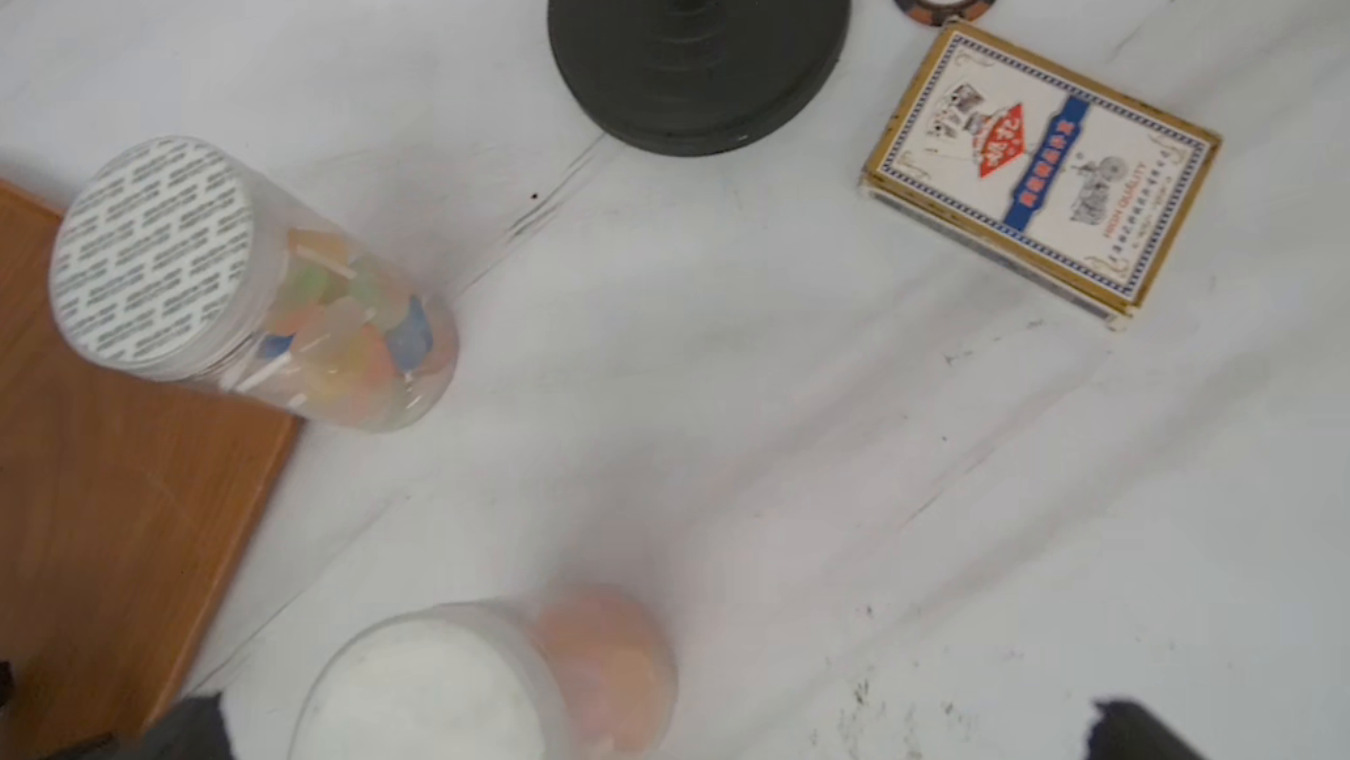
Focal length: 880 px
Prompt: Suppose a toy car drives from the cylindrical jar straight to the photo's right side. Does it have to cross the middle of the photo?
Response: yes

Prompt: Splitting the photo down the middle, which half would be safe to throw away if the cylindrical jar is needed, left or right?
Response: right

